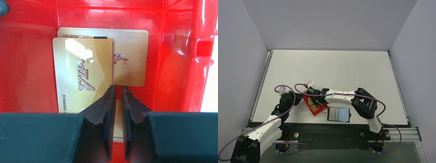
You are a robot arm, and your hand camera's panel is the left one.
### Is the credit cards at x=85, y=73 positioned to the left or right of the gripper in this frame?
left

